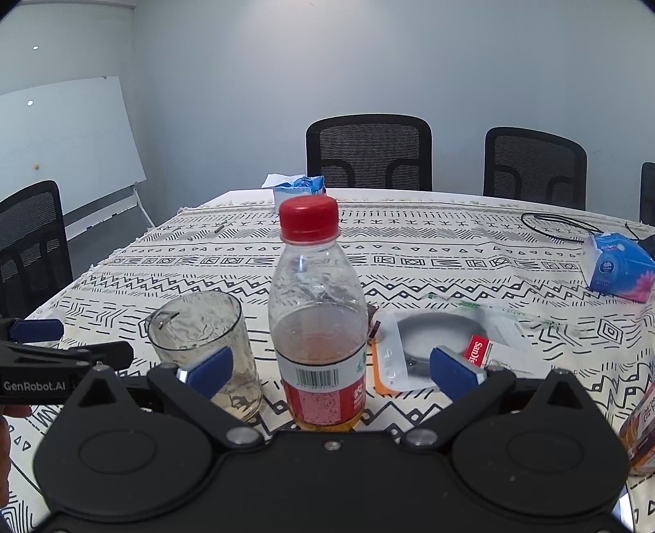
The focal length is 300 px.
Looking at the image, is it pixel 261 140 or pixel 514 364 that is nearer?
pixel 514 364

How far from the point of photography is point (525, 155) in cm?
95.2

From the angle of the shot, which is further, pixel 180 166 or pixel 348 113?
pixel 180 166

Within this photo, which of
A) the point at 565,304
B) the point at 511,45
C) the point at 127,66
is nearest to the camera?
the point at 565,304

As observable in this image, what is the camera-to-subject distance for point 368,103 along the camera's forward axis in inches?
60.46

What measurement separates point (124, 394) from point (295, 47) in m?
1.994

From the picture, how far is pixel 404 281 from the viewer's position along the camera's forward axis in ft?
1.447

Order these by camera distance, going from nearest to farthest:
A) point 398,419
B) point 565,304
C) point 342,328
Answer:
1. point 342,328
2. point 398,419
3. point 565,304

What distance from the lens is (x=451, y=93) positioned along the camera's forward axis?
4.534 feet

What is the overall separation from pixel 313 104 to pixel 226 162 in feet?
2.304

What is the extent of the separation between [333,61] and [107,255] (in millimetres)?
1907

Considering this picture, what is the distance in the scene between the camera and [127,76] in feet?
5.288

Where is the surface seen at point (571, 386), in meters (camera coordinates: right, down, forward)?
(0.068, 0.031, 0.064)

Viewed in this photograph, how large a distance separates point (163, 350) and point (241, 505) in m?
0.156

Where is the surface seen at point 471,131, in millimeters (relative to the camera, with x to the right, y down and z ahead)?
(780, -817, 1450)

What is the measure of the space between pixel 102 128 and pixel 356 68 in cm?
173.1

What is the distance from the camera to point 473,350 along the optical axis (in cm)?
27.6

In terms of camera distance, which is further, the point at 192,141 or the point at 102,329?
the point at 192,141

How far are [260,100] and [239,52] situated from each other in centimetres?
39.7

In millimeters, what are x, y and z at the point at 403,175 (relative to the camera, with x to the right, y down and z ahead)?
(257, -364, 1036)

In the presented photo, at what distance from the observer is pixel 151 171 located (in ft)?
6.545

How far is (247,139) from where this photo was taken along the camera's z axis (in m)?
1.777

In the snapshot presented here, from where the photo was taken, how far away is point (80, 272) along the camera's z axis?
1483 millimetres
